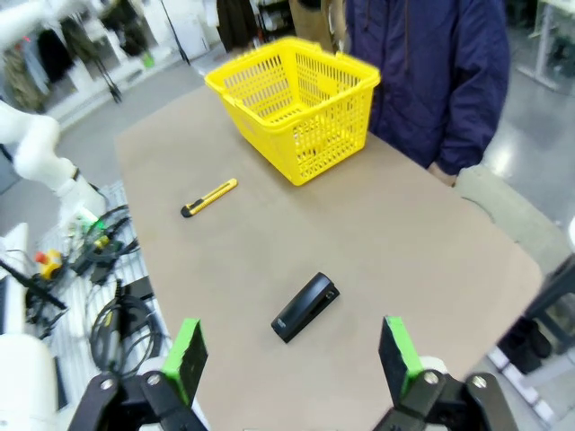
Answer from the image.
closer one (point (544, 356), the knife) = knife
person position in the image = (422, 73)
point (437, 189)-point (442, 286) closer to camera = point (442, 286)
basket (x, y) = (296, 102)
